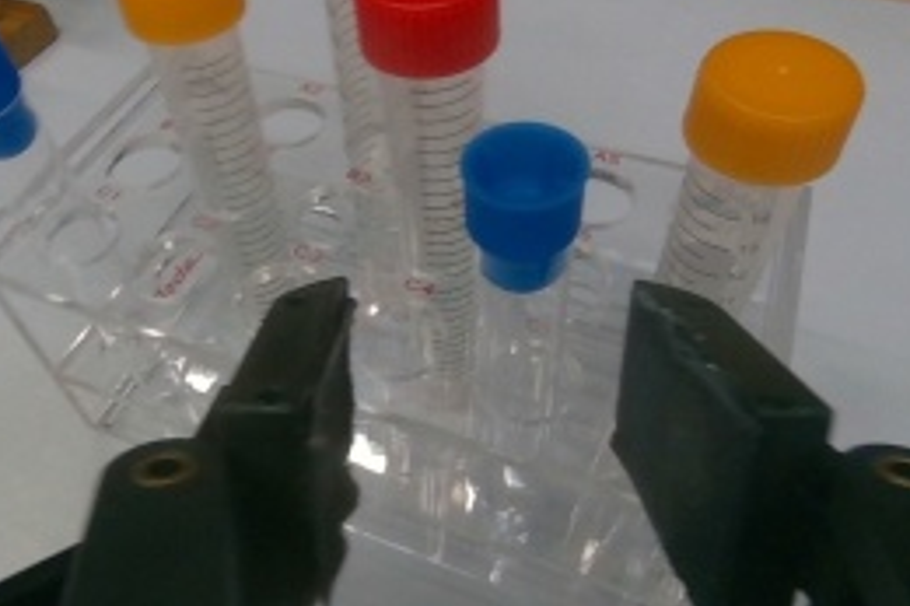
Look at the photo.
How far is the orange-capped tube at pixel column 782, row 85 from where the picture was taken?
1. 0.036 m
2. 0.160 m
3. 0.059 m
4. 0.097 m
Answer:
4
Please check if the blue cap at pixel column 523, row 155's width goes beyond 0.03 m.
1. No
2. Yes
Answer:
1
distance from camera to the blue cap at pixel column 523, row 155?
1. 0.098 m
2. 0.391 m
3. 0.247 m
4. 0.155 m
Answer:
1
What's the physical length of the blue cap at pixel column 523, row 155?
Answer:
0.022 m
